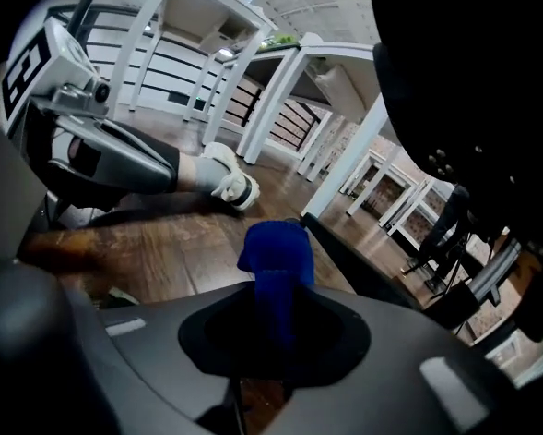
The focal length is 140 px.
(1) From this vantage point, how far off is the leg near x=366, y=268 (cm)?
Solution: Depth: 19.6 cm.
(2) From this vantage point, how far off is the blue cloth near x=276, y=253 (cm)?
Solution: Depth: 10.1 cm.
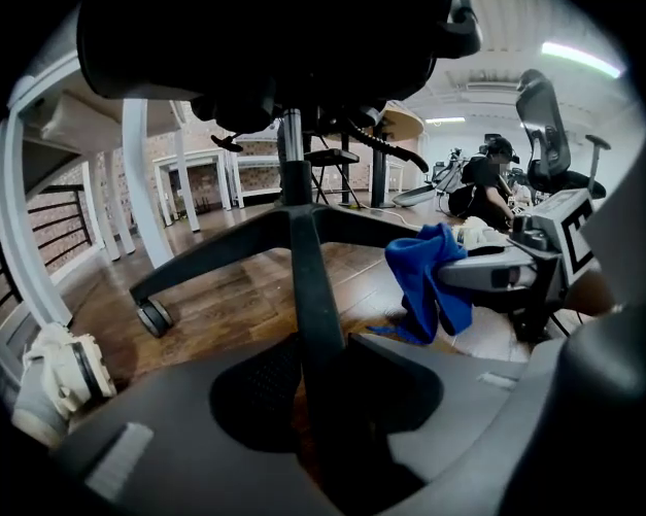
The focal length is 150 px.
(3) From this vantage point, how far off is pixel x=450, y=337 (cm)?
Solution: Depth: 18.4 cm.
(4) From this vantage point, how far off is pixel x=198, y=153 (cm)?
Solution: Depth: 129.9 cm.
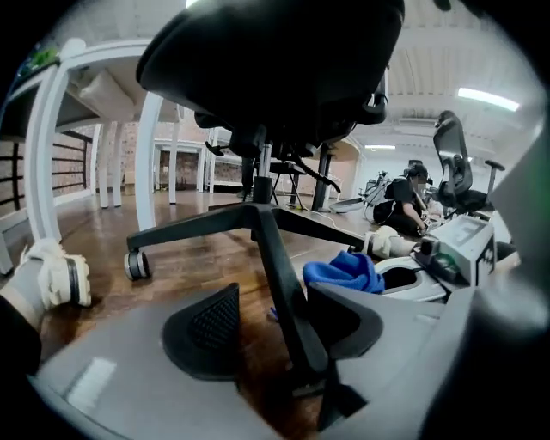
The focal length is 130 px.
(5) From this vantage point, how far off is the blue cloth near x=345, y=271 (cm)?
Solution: Depth: 12.1 cm.
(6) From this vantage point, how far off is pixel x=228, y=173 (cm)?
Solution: Depth: 252.3 cm.
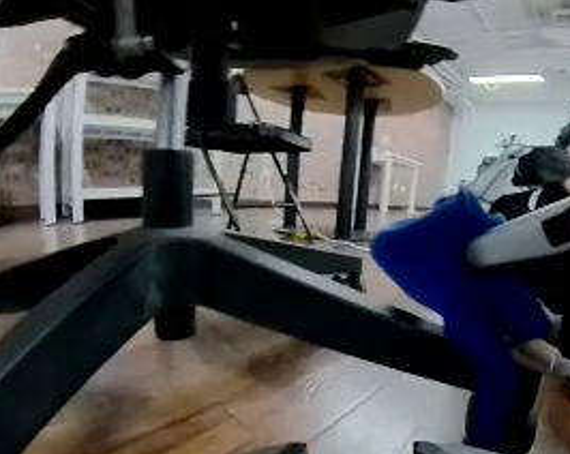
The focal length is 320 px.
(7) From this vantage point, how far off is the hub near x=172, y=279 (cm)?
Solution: Depth: 27.6 cm.
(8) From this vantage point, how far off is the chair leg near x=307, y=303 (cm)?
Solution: Depth: 24.1 cm.
